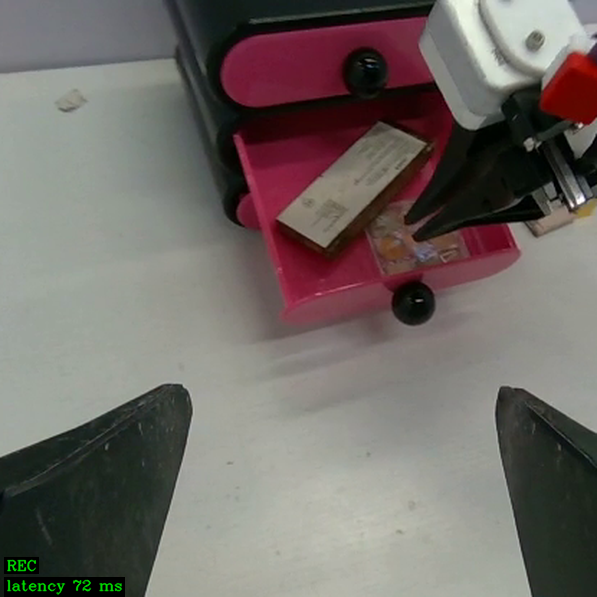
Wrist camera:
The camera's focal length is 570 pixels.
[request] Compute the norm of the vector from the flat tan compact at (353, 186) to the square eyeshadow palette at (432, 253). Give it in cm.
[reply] About 7.5 cm, straight-line.
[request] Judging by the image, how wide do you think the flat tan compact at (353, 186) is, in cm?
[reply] 5.0 cm wide.
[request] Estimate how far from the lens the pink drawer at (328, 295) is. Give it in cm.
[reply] Estimated at 36.3 cm.
